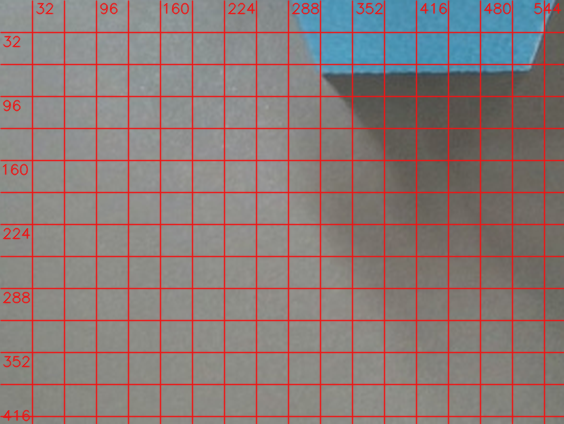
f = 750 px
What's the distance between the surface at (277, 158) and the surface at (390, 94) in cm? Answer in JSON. {"result_cm": 4}
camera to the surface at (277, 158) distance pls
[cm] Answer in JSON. {"result_cm": 21}
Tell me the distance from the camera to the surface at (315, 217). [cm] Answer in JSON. {"result_cm": 20}
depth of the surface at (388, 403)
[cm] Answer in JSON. {"result_cm": 19}
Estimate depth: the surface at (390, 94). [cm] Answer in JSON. {"result_cm": 21}
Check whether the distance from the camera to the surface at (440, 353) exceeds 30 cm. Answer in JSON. {"result": false}
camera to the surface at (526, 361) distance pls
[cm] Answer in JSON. {"result_cm": 19}
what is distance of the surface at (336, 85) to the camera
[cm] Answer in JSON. {"result_cm": 21}
